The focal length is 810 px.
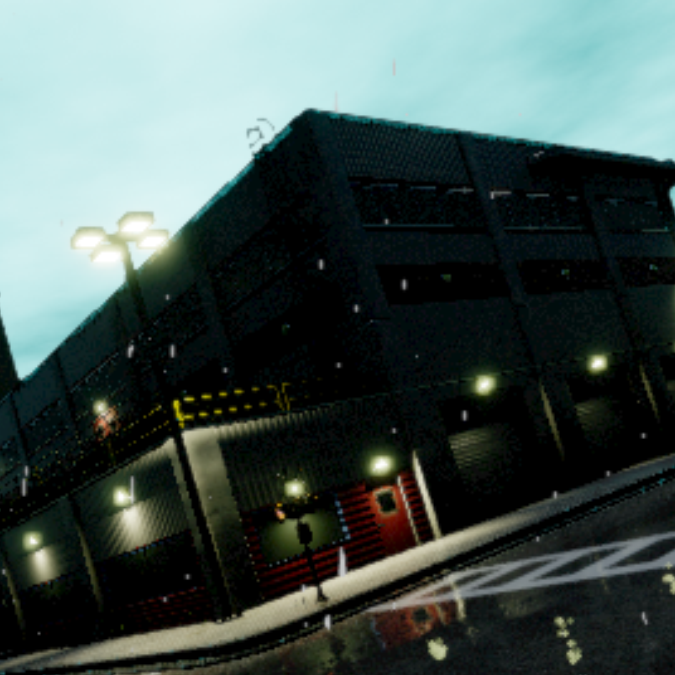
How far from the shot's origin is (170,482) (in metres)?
21.8

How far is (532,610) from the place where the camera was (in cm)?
1018

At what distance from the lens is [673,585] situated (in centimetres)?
916

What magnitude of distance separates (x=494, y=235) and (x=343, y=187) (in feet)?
25.4

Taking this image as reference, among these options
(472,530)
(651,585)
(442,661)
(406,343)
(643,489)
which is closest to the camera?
(442,661)

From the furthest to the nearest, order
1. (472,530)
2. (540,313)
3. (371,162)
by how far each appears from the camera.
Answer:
(540,313), (371,162), (472,530)

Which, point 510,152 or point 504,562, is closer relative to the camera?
point 504,562

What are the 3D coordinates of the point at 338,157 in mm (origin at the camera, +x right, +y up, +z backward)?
(50, 5983, -28392)

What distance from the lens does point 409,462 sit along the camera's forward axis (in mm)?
25661

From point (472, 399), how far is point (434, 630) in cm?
1895

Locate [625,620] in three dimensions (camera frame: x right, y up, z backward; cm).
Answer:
(303, -298, -815)

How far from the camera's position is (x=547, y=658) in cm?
756

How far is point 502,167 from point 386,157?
23.2 feet

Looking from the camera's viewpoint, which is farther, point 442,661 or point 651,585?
point 651,585

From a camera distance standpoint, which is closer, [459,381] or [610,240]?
[459,381]

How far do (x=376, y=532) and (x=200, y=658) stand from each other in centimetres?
971

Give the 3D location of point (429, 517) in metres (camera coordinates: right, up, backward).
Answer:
(2.96, -5.83, -25.34)

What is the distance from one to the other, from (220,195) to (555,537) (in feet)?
65.7

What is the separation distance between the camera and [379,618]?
13.6m

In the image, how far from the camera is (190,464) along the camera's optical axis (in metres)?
19.6

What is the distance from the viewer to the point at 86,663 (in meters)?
18.8

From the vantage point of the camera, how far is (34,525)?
29.5 metres

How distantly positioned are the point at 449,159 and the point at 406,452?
1300 centimetres
